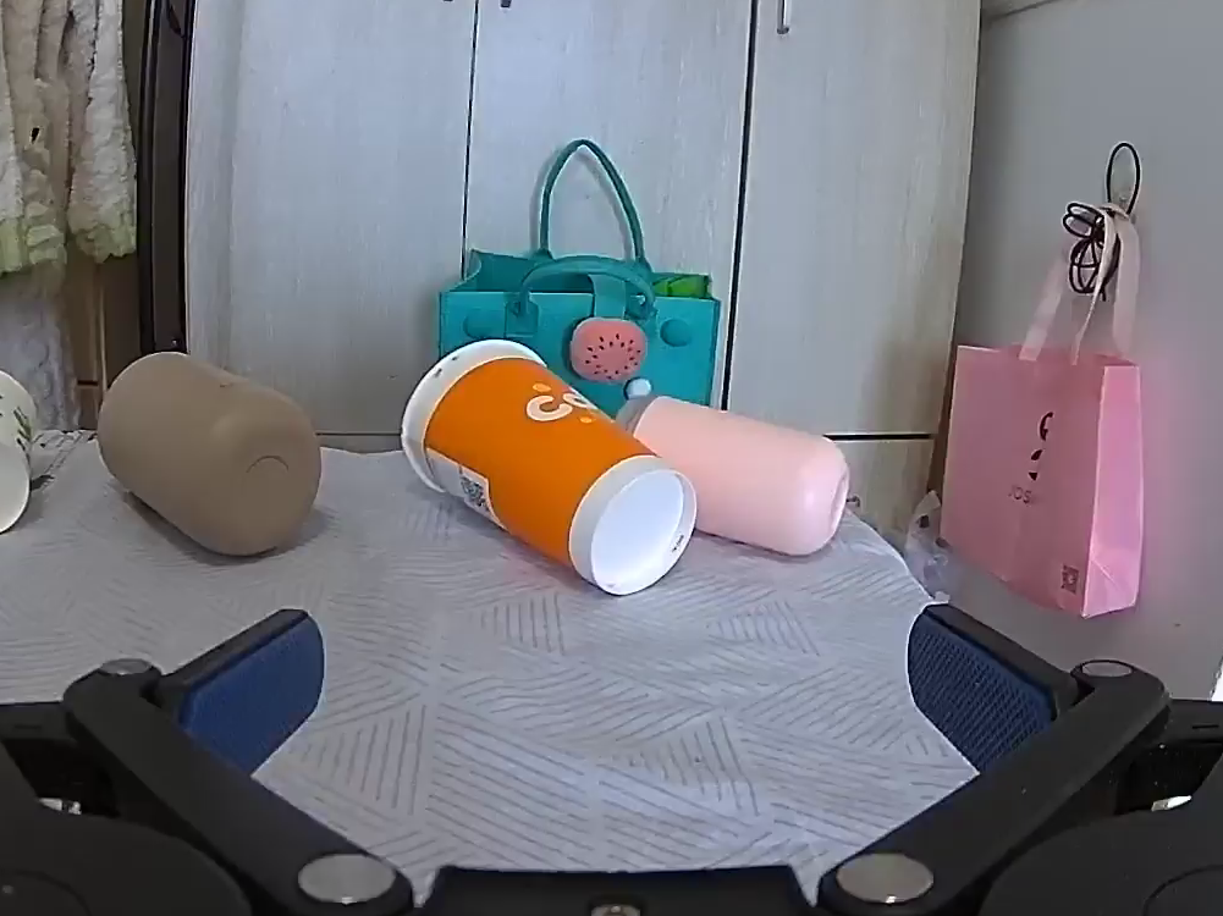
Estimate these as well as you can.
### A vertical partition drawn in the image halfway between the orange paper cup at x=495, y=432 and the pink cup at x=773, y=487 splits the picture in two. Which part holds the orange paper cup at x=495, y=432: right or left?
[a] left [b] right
[a]

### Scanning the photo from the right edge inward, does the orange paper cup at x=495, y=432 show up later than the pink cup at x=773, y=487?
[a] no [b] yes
[b]

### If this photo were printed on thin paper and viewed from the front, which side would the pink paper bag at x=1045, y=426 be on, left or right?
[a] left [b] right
[b]

